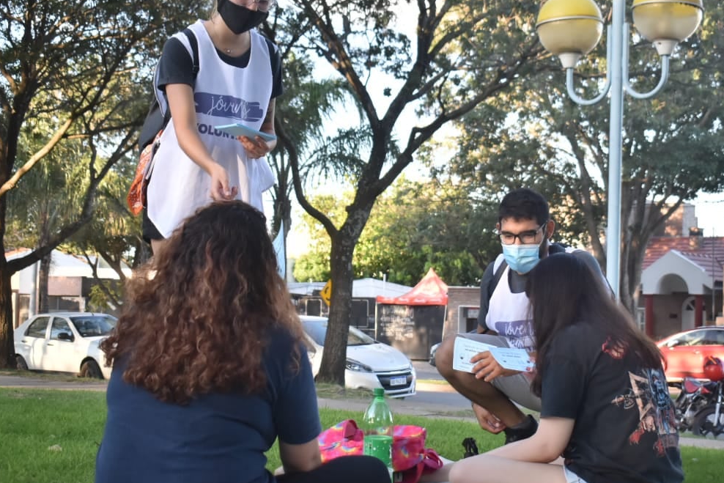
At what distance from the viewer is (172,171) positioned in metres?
4.01

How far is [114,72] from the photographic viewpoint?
20.2 metres

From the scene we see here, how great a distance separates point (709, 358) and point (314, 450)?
37.3 ft

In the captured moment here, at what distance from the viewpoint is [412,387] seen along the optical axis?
685 inches

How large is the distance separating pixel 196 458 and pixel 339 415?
19.9 ft

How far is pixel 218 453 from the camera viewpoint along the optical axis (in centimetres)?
290

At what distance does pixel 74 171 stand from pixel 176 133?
2763 centimetres

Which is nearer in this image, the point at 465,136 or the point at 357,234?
the point at 357,234

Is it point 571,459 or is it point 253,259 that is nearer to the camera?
point 253,259

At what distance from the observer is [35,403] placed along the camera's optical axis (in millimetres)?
9680

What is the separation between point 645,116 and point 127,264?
27.2 m

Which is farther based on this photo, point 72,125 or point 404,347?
point 404,347

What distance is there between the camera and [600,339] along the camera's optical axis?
3652 millimetres

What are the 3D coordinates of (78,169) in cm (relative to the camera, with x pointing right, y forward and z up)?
(-916, 3006, 231)

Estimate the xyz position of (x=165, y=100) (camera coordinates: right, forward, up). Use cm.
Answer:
(-85, 402, 61)

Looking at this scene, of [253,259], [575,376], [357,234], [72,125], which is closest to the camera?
[253,259]

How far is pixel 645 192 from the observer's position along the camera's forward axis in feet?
86.7

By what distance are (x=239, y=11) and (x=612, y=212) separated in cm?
556

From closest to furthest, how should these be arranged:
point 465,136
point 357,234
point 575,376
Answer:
1. point 575,376
2. point 357,234
3. point 465,136

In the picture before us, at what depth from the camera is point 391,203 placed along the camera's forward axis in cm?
4595

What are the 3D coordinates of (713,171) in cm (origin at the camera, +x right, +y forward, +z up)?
(913, 2370, 181)

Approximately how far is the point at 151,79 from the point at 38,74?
238 centimetres

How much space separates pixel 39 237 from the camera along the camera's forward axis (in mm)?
34856
